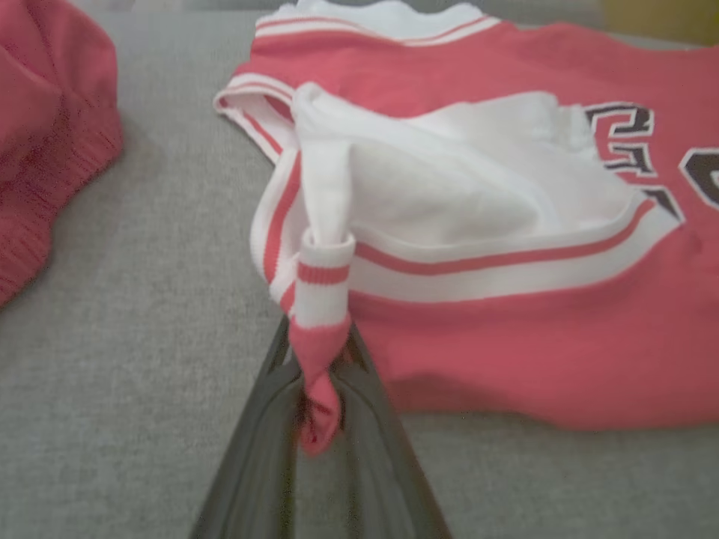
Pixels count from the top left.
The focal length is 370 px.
### The surface at (482,206) is further than the surface at (328,418) by how much? No need to be exact.
About 3 centimetres.

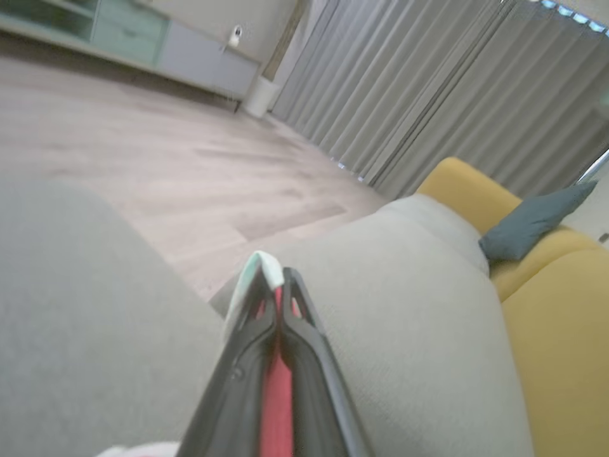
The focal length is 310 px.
### The surface at (435,123) is further than the surface at (556,281) by how much? No need to be exact.
About 224 centimetres.

